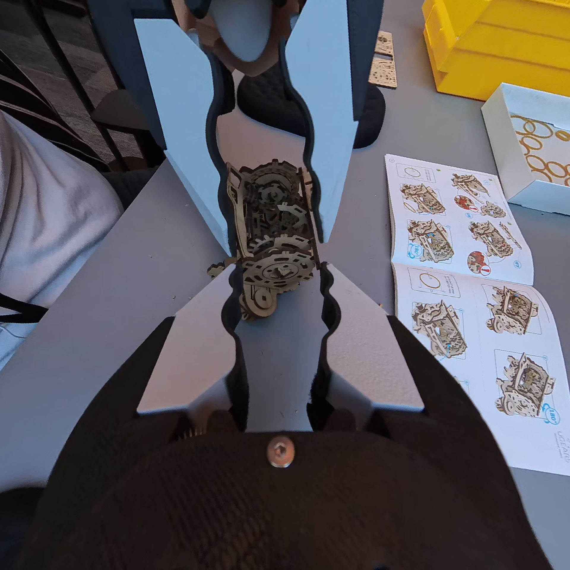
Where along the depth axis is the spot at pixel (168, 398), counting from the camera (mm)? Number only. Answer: 64
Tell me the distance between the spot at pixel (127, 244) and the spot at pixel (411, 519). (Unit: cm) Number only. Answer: 24.5
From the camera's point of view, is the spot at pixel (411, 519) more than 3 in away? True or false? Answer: False.
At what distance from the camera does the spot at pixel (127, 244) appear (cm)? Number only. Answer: 21.0
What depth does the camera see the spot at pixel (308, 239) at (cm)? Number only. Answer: 14.7
